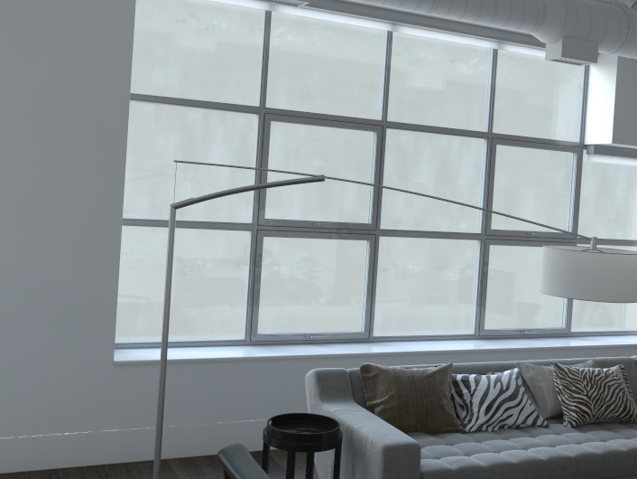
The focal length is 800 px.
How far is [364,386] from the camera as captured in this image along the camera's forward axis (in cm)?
436

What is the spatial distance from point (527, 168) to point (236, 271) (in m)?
11.2

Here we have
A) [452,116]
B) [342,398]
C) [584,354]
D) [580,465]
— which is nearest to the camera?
[580,465]

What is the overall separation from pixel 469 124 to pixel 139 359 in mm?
21559

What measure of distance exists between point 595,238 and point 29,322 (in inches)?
120

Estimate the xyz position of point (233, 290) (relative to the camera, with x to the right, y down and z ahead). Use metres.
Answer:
(-2.11, 1.26, 20.20)

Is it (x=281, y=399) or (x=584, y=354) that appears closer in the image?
(x=281, y=399)

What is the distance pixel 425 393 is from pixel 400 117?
19.4m

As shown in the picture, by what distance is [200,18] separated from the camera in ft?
63.1

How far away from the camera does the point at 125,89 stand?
15.2 ft

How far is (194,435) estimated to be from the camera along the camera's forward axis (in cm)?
494

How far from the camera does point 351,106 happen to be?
22896 mm

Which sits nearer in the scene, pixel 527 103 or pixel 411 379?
pixel 411 379

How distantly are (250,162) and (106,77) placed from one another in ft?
51.5

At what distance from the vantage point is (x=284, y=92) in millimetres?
21144

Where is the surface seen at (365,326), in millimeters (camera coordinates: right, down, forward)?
(338, 616, 5699)

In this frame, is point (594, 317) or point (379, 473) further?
point (594, 317)

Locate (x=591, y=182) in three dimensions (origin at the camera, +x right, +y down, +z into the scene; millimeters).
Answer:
(9343, -1953, 26788)

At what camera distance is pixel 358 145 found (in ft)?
75.2

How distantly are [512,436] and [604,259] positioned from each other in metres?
1.45

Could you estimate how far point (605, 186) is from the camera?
26.8m

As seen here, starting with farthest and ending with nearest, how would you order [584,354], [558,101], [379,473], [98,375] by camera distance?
[558,101] → [584,354] → [98,375] → [379,473]

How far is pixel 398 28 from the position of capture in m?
5.59
